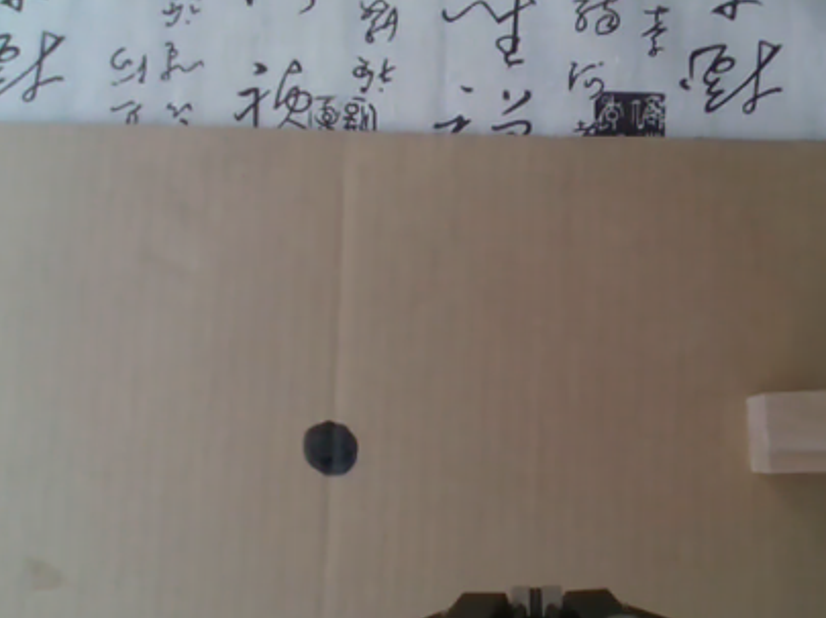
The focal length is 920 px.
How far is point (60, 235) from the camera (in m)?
0.32
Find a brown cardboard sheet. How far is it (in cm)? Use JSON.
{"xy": [531, 304], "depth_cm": 32.7}
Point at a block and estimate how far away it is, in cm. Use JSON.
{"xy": [794, 419], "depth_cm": 31.7}
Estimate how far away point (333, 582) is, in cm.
31.6
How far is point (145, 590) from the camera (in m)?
0.31
